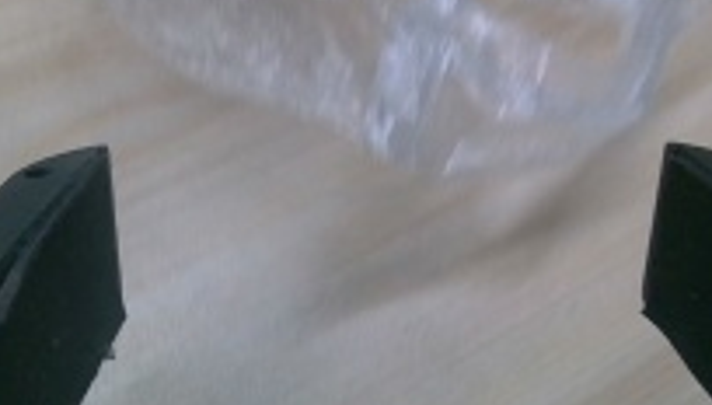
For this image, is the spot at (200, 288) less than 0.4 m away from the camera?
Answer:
Yes
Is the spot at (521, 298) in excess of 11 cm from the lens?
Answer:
Yes
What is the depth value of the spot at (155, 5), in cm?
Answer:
Around 17.6 cm.
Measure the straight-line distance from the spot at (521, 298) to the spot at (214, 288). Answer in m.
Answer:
About 0.065 m, straight-line.
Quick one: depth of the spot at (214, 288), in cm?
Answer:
Approximately 15.4 cm.
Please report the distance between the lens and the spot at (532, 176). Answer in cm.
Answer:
It's about 17.7 cm away.
